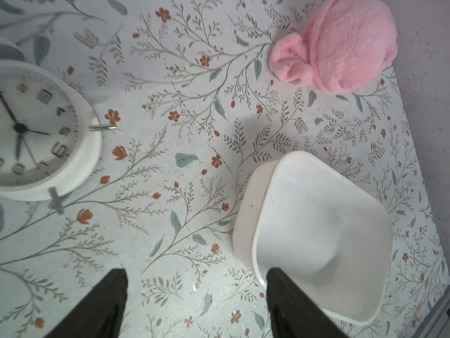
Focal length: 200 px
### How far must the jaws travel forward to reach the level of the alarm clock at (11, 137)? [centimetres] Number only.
8.8

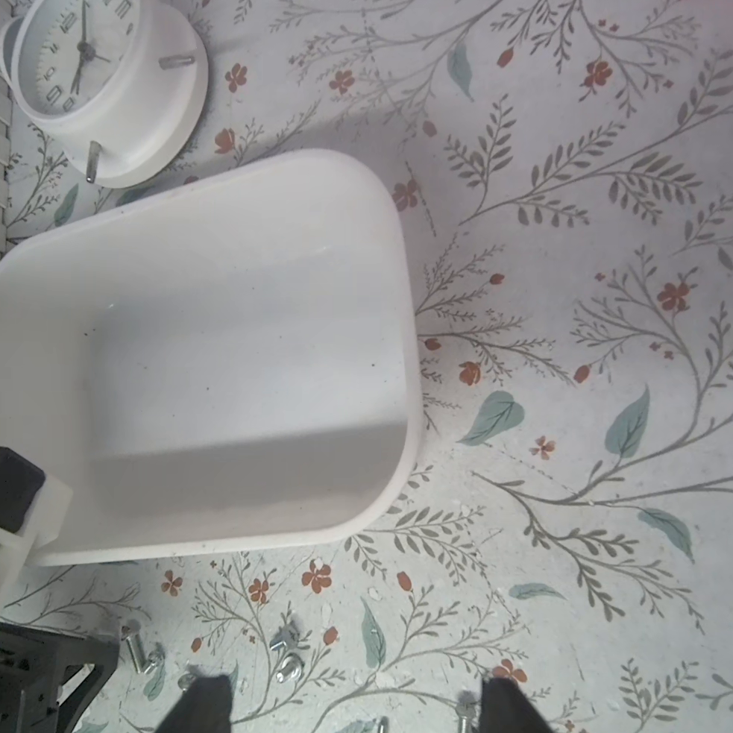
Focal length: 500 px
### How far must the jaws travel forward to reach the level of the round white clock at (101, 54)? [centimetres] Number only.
29.2

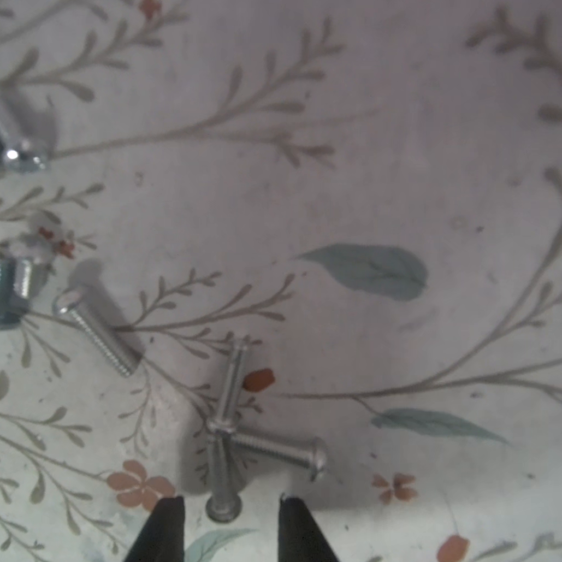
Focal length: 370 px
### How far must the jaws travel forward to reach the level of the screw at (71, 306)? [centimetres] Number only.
1.1

